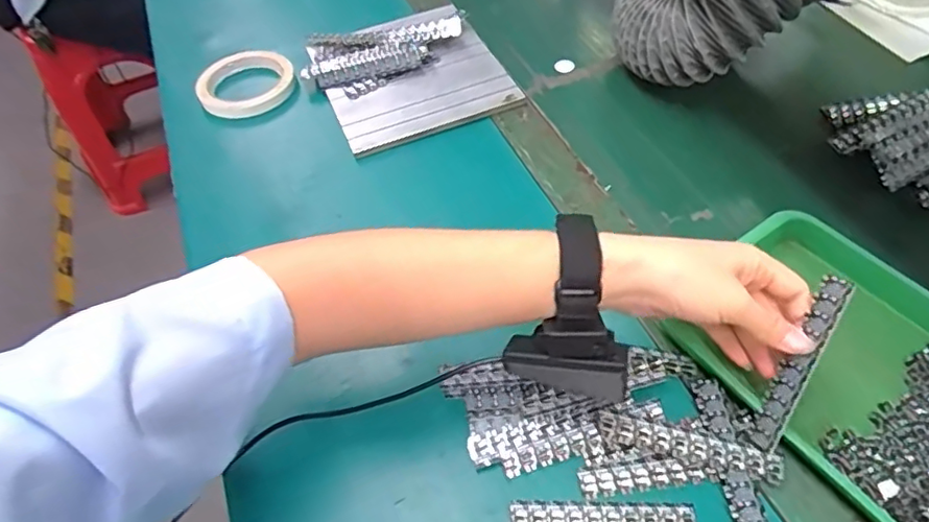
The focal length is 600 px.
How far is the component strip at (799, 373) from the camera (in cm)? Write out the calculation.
Opposite edges: (840, 278), (757, 447)
True span ≈ 11.1 cm
Apparent span = √((840 − 757)² + (447 − 278)²) = 188 px
Depth = focal length × true span ÷ apparent span = 600 × 11.1 ÷ 188 = 35.4 cm
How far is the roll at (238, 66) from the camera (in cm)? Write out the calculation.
Opposite edges: (197, 98), (294, 71)
True span ≈ 10.7 cm
Apparent span = √((294 − 197)² + (98 − 71)²) = 101 px
Depth = focal length × true span ÷ apparent span = 600 × 10.7 ÷ 101 = 63.6 cm
